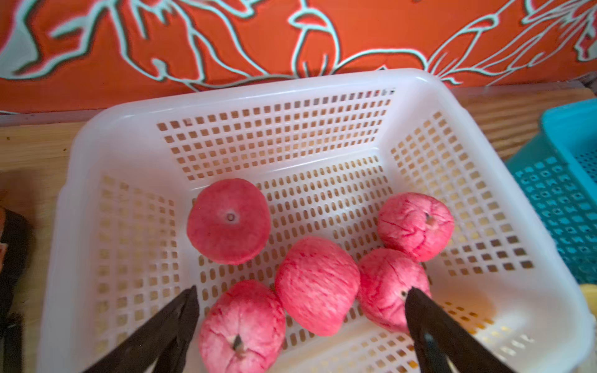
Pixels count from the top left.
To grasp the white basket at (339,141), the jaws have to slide right.
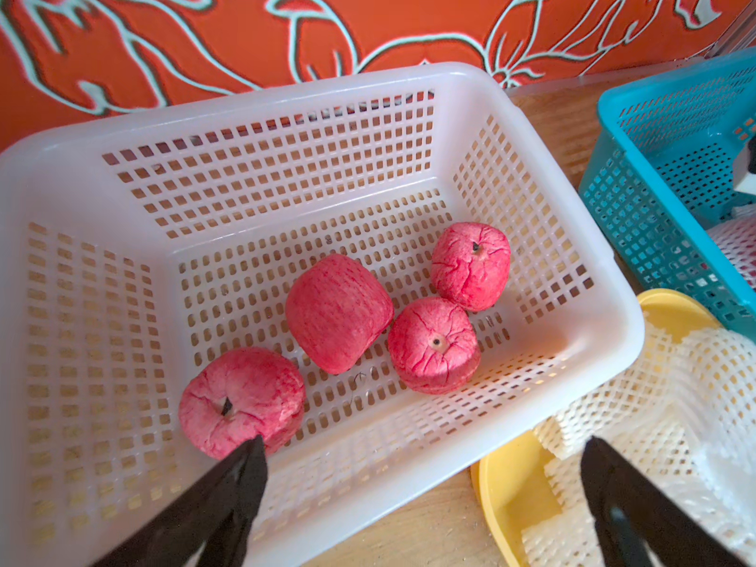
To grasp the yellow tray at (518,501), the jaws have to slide right.
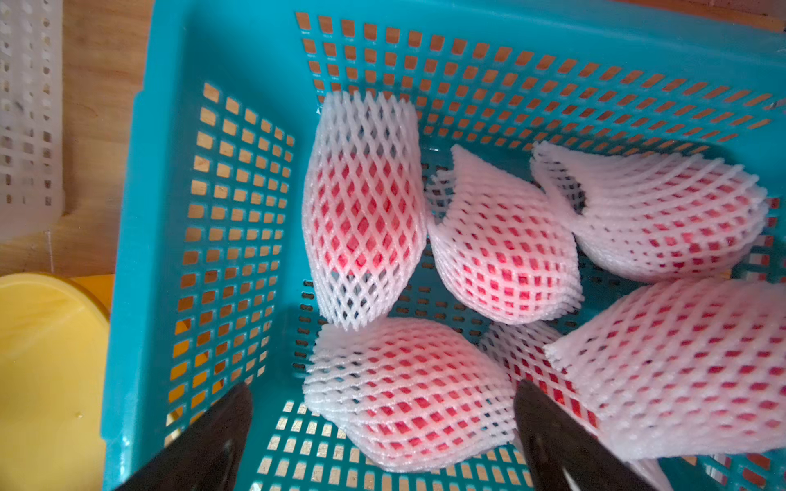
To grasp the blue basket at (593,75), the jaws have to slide right.
